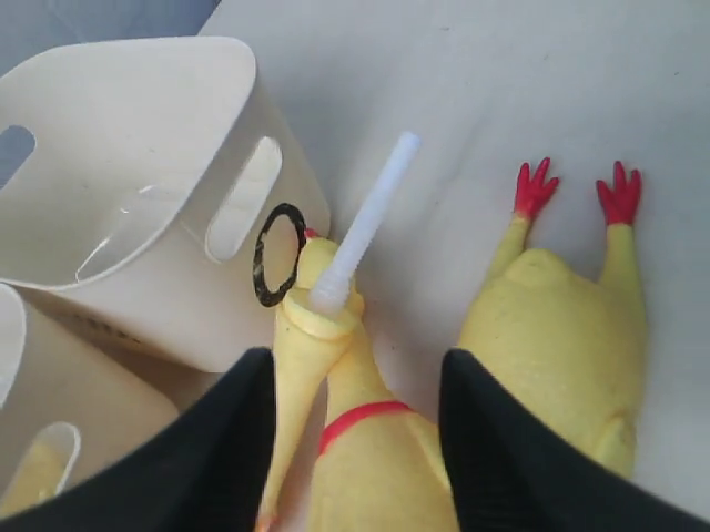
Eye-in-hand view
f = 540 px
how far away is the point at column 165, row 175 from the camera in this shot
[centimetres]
about 49.5 cm

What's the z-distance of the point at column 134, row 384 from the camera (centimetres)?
about 31.5 cm

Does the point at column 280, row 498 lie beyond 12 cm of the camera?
yes

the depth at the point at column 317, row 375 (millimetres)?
about 264 mm

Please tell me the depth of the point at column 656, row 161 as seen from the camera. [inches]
about 14.0 in

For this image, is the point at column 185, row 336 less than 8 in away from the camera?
no

